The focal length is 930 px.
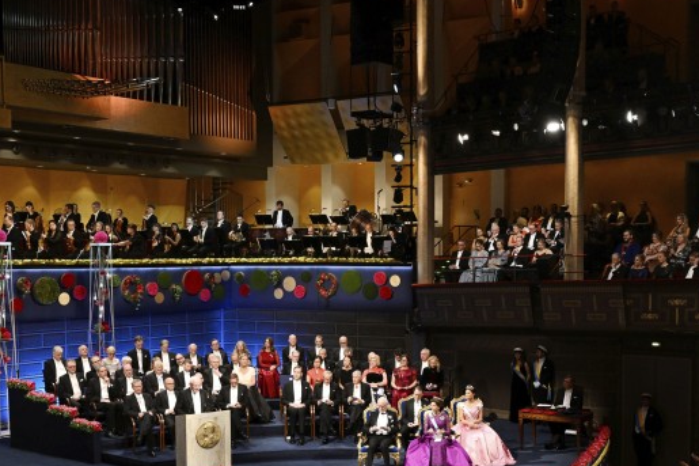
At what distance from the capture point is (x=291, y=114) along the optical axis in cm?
2323

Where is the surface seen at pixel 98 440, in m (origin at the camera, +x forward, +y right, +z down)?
(13.29, -3.59, 2.98)

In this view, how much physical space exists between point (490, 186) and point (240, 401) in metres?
9.48

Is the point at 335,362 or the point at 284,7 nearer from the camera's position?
the point at 335,362

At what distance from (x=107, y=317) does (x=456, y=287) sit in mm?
6731

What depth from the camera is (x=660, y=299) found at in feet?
46.0

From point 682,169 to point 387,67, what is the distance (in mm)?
7235

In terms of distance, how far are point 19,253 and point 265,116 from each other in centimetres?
846

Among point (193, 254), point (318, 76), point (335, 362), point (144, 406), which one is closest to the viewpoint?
point (144, 406)

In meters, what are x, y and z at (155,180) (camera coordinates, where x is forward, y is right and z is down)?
(22.98, -4.69, -1.25)

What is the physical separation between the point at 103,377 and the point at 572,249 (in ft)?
27.1

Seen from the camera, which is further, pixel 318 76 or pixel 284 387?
pixel 318 76

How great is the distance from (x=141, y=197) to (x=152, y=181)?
498mm

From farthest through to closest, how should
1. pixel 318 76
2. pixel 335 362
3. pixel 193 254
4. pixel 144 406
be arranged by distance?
pixel 318 76 → pixel 193 254 → pixel 335 362 → pixel 144 406

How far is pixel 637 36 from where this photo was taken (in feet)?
65.1

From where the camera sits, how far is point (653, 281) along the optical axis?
1408cm

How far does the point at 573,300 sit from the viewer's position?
14.9m

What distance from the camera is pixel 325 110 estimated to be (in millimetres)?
22664

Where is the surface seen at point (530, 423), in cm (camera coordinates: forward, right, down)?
(1583, 313, 329)

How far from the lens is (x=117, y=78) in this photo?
19.7m

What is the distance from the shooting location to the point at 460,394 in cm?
1726

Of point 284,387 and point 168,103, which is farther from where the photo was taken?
point 168,103

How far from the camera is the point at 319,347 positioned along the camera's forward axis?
18.6m
